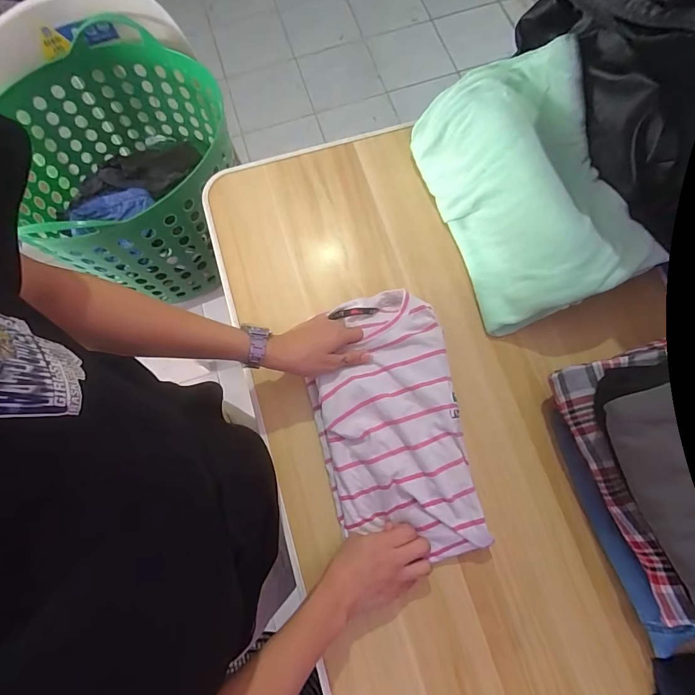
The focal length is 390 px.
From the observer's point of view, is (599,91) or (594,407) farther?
(599,91)

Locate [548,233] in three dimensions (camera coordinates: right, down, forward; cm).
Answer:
(23.1, -13.1, 45.1)

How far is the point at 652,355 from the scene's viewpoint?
0.41m

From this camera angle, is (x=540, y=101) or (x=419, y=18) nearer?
(x=540, y=101)

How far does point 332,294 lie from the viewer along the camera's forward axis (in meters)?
0.54

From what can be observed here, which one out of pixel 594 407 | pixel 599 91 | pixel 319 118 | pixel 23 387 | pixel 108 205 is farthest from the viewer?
pixel 319 118

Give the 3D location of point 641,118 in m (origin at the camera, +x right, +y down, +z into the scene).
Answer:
(0.331, -0.257, 0.440)

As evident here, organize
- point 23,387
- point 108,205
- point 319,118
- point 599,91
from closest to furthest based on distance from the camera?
point 23,387
point 599,91
point 108,205
point 319,118

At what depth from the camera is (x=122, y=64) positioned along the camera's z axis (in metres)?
0.75

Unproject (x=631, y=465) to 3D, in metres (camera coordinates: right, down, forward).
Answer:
(0.259, 0.108, 0.357)

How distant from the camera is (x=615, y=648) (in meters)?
0.43

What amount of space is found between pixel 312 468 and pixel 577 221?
42.0 centimetres

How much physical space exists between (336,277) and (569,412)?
0.33m

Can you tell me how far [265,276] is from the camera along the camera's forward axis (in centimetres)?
53.5

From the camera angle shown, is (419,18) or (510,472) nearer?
(510,472)

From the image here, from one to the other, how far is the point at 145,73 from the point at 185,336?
0.70m

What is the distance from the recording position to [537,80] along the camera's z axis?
486 mm

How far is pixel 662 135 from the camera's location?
1.427 feet

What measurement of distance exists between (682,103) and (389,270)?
0.36 m

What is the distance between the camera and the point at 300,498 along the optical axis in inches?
18.75

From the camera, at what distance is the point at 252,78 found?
1.52m

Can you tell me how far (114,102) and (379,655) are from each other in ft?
3.47

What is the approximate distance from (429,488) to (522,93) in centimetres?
50.1
